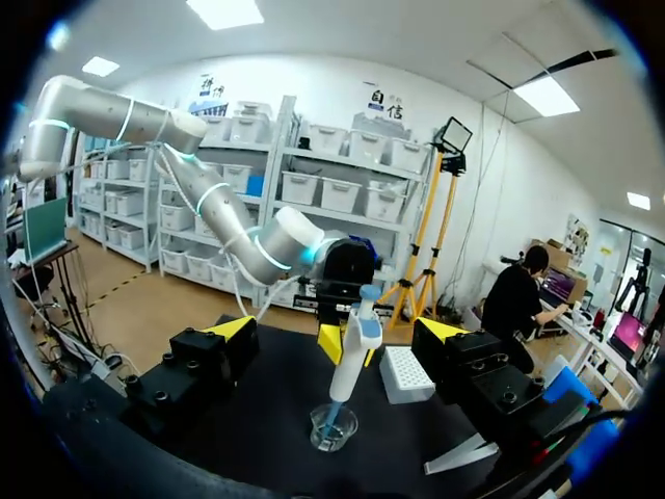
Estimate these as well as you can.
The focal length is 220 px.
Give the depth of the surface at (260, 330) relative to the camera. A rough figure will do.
about 0.52 meters
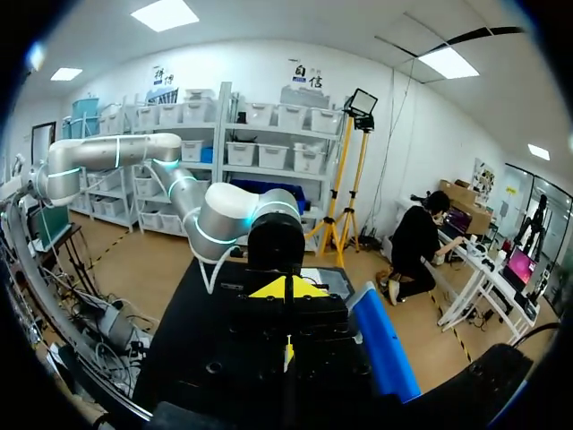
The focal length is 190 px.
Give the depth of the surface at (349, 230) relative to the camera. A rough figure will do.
about 2.58 meters
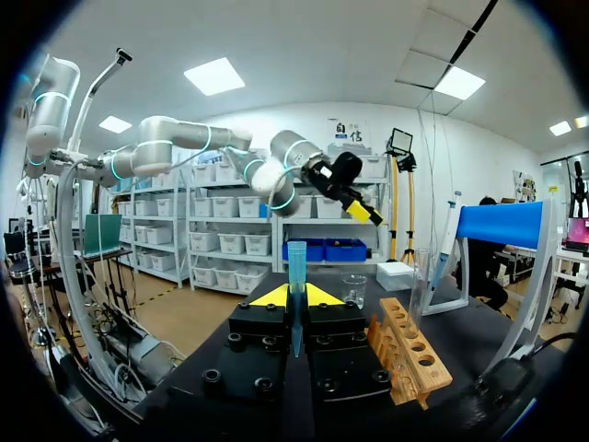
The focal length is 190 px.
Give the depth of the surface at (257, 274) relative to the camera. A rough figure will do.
about 2.07 meters
